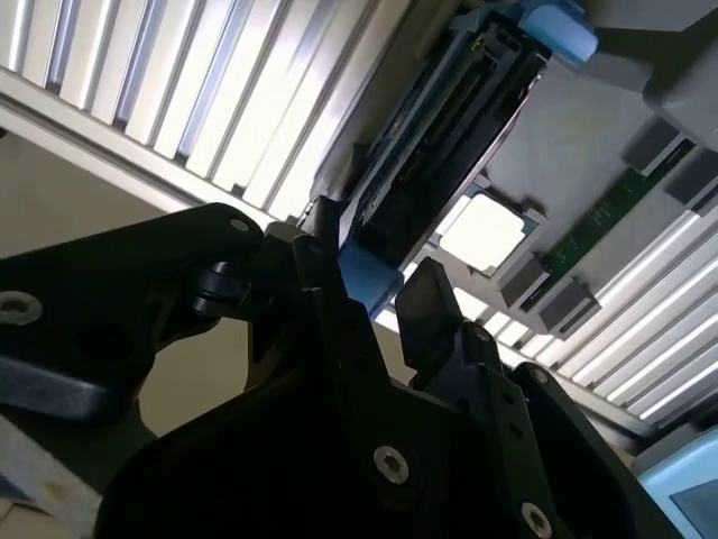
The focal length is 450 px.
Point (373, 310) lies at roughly 0.135 meters from the camera.
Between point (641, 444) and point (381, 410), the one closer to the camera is point (381, 410).
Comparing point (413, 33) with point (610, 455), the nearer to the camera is point (610, 455).
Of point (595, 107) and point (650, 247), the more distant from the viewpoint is point (650, 247).
